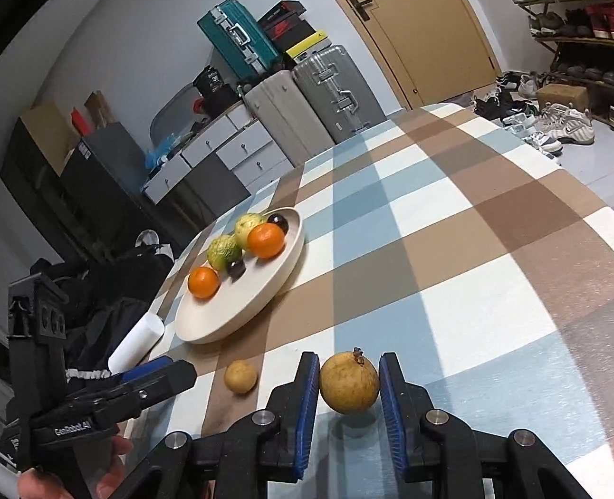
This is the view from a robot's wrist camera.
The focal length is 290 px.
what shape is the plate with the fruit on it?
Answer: it's round with a slightly raised rim.
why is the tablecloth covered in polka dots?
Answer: it isn't, the tablecloth has a checked pattern of brown, blue and white.
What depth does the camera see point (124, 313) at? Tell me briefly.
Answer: Along the camera's viewing axis, point (124, 313) is 0.709 m out.
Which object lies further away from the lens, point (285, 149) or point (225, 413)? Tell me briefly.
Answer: Between point (285, 149) and point (225, 413), the one lying at greater depth is point (285, 149).
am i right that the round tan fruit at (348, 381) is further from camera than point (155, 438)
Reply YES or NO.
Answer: NO
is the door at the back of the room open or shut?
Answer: it's shut
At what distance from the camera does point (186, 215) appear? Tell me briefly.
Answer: The distance from the camera to point (186, 215) is 2.409 m.
